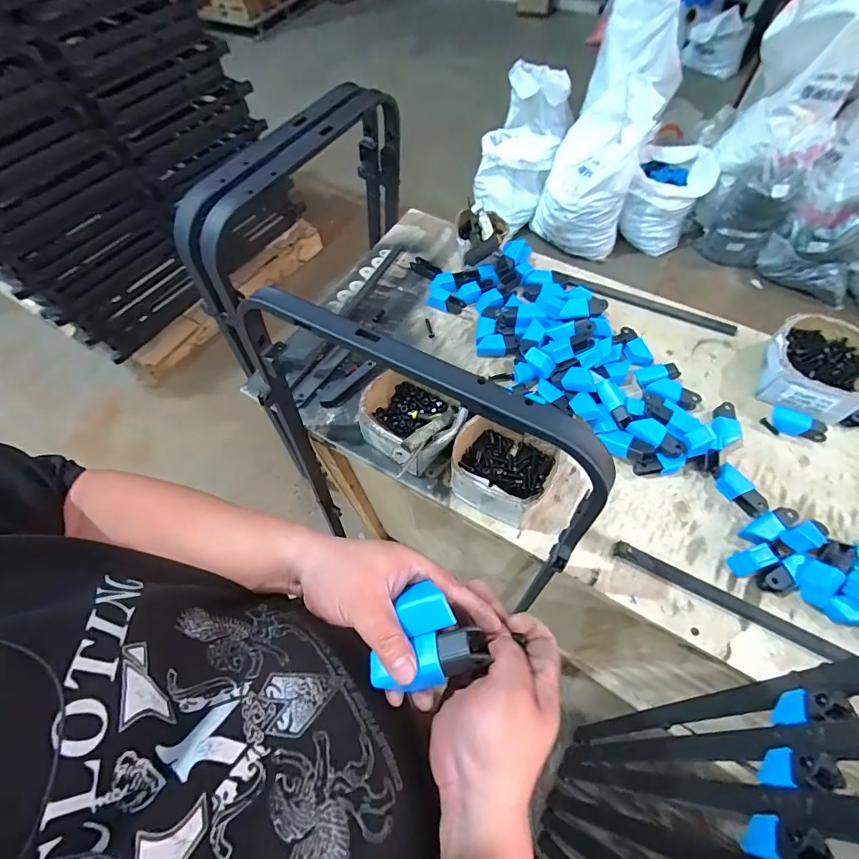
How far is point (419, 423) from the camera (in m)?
0.666
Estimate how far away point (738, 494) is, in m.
0.659
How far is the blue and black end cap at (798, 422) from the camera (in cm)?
71.9
